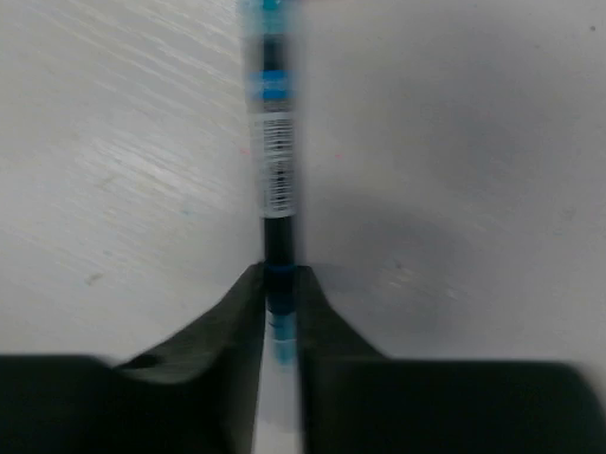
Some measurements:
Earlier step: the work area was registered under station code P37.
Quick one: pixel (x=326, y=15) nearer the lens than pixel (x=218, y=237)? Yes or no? yes
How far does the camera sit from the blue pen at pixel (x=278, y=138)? 0.130 metres
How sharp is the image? Quite blurry, with little fine detail
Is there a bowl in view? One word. No
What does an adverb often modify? An adverb often modifies a verb, an adjective or another adverb.
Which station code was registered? Station code P37
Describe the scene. A thin, pen-like object in black and blue with a pale printed label lies on a light surface. Dark gripper fingers reach in from the bottom edge, around its lower end. The surface has a few small coloured marks.
